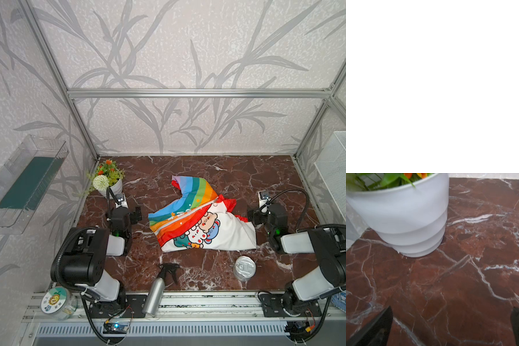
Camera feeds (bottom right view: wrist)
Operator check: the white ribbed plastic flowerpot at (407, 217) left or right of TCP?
left
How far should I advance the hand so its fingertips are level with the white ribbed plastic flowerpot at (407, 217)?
2.5 inches
